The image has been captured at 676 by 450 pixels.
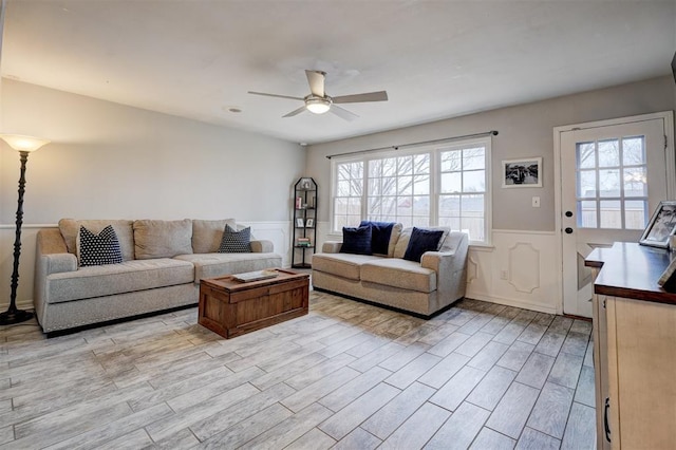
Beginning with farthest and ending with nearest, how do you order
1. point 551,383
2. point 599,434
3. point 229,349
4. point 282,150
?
point 282,150
point 229,349
point 551,383
point 599,434

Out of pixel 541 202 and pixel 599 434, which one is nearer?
pixel 599 434

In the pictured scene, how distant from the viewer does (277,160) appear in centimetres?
562

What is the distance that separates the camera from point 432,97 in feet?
11.3

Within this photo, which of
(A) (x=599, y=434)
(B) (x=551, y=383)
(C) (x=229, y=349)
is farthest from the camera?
(C) (x=229, y=349)

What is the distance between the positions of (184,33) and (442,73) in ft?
7.28

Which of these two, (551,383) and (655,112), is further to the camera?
(655,112)

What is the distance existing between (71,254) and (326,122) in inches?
132

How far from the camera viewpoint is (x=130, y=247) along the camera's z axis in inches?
140

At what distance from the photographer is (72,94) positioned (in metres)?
3.51

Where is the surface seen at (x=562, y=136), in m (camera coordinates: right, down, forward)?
(2.46, -0.97, 3.32)

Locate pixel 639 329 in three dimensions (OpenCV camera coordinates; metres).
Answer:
(0.76, 0.26, 0.77)

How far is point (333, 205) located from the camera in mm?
5703

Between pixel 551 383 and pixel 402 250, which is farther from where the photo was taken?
pixel 402 250

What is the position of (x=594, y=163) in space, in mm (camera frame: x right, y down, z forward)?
(2685, -648, 3182)

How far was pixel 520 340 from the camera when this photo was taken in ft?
8.73

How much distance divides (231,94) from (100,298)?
2472 millimetres

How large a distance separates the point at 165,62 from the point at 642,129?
4.54 m

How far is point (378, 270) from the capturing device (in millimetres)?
3459

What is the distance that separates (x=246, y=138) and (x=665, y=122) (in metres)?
5.17

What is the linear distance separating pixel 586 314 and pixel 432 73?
9.65 ft

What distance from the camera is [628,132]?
2.98 metres

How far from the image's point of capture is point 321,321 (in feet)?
10.0
